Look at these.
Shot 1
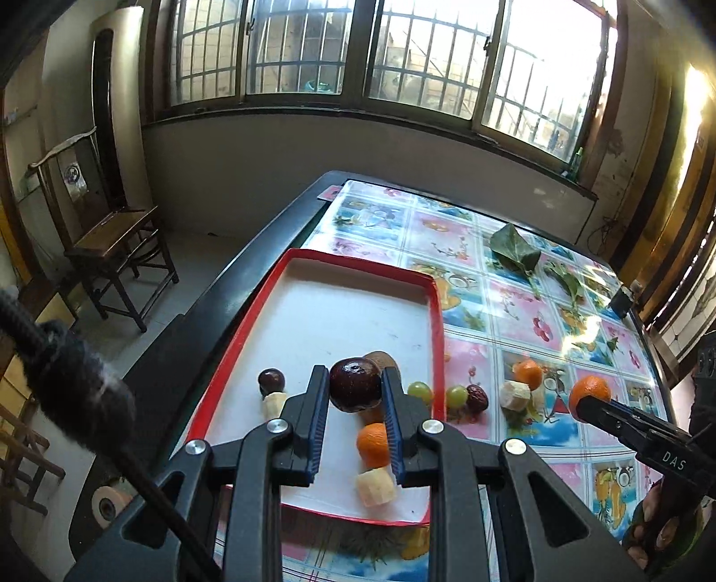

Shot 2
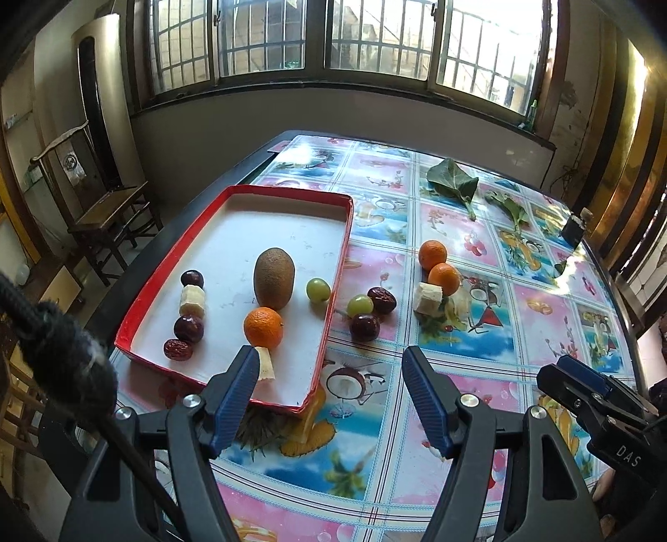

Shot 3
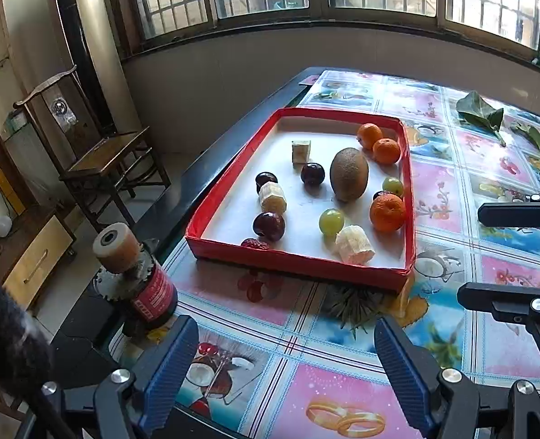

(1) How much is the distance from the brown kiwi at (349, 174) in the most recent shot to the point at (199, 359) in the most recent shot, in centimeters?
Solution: 21.2
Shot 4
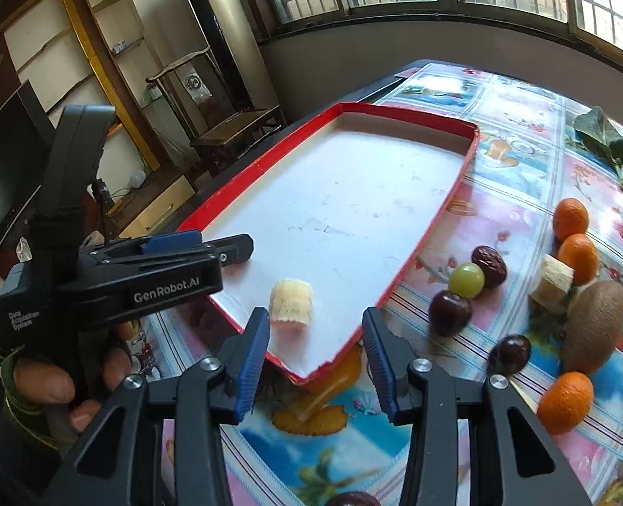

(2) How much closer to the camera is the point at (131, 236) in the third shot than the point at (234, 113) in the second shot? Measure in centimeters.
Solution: 94.5
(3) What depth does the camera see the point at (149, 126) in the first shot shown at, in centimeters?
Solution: 107.1
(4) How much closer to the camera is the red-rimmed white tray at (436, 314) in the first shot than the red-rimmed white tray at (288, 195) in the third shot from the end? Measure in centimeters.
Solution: 5.3
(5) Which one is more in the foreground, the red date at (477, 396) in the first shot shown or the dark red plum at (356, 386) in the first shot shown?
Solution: dark red plum
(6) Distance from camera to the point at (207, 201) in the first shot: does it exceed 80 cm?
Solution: yes
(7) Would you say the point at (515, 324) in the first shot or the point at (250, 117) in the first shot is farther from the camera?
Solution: point at (250, 117) in the first shot
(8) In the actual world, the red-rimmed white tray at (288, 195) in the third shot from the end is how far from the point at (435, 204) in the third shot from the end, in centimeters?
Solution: 24.8
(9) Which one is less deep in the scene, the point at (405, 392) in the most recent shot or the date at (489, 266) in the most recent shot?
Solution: point at (405, 392) in the most recent shot
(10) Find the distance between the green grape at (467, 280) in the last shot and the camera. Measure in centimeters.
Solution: 13.9
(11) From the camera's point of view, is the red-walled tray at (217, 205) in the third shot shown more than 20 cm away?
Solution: yes
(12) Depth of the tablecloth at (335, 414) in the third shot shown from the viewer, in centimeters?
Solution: 14.4
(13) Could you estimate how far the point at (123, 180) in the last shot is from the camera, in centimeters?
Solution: 151.9
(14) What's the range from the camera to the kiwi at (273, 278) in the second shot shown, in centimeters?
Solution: 22.3
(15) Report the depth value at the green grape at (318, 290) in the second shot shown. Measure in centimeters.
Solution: 24.3
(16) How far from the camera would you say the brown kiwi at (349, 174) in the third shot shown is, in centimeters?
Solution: 26.3
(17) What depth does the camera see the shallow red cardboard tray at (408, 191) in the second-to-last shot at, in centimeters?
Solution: 25.9
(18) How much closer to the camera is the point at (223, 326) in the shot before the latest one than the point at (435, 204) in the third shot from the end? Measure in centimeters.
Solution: 19.6
